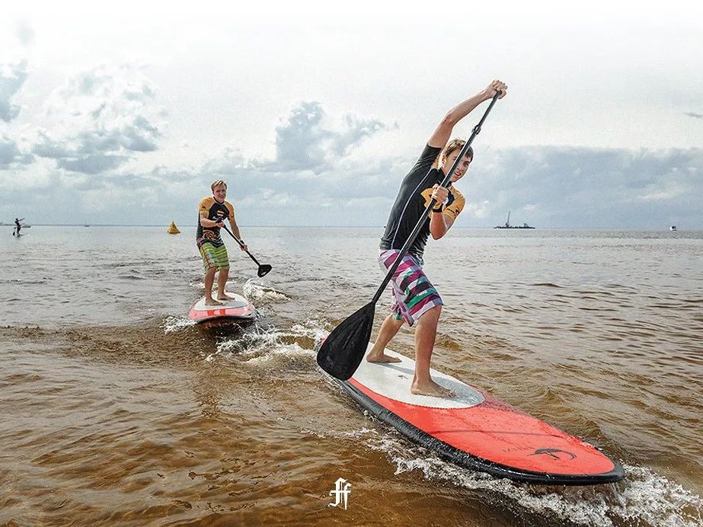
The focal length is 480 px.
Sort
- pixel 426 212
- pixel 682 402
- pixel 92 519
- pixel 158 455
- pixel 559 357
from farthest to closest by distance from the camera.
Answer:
pixel 559 357 → pixel 682 402 → pixel 426 212 → pixel 158 455 → pixel 92 519

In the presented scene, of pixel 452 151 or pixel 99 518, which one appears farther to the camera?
pixel 452 151

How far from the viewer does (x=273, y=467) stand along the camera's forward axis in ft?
11.3

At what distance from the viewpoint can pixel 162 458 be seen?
3.55 metres

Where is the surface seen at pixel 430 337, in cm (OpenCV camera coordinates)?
(70, 65, 426)

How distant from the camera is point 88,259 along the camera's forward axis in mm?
23385

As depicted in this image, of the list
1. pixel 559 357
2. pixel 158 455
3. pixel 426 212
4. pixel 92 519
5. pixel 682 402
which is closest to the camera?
pixel 92 519

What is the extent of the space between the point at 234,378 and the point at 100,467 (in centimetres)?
218

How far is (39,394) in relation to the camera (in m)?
4.77

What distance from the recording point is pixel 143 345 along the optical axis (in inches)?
276

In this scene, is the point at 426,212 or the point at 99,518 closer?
the point at 99,518

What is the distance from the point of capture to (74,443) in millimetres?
3724

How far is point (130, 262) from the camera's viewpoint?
22.1m

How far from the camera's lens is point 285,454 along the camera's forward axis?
3.65 metres

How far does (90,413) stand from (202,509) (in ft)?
6.69

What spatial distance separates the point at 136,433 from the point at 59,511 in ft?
3.57

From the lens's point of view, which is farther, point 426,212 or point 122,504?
point 426,212

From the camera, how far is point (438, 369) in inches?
238

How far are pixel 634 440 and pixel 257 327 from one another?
5760 millimetres

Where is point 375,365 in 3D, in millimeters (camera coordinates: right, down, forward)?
(253, 1104, 5206)

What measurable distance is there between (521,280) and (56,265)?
59.5ft

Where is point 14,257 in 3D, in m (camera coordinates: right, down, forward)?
(-17.03, -0.32, 24.01)

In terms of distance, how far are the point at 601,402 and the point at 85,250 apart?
3278 centimetres
